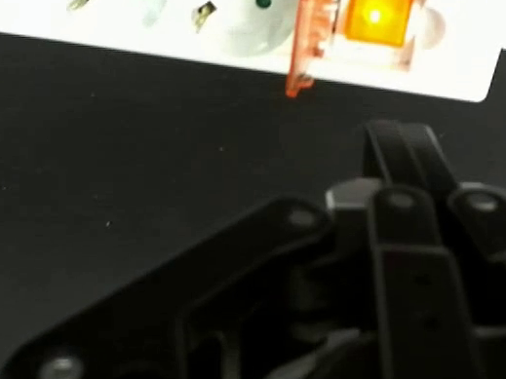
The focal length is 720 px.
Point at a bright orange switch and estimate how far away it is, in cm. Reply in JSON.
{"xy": [379, 7], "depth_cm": 22.6}
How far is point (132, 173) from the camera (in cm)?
31.7
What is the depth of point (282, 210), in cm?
12.1
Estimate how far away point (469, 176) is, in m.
0.299
